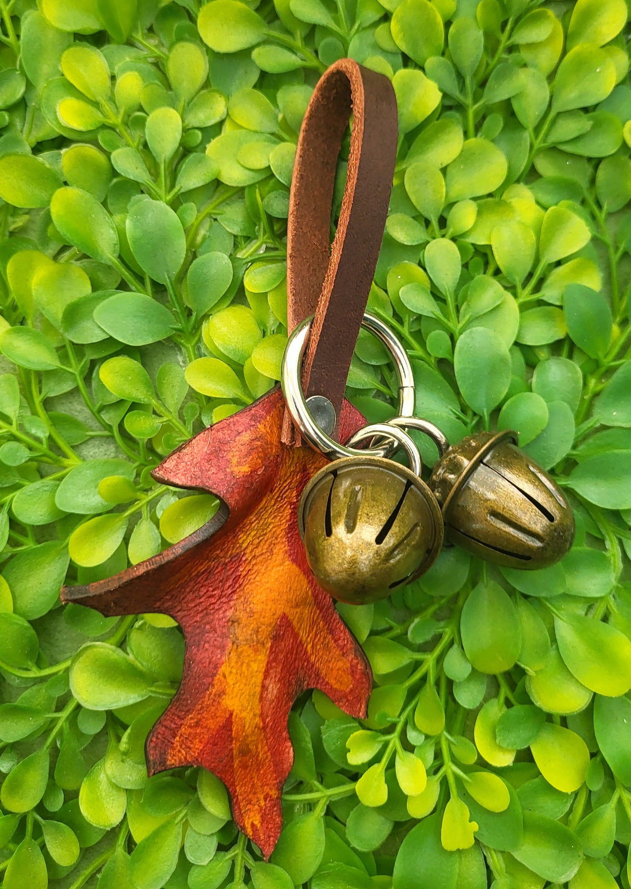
Q: How long is the leather keychain from one end to the other (millimetres)? Format: JSON
A: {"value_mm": 165}
Q: If I'm looking through this camera, how far away is the leather keychain (millimetres)? Format: JSON
A: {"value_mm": 155}
Q: Can you estimate how wide the small metal jump ring at 304,410 actually is (millimetres)? Format: JSON
A: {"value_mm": 30}
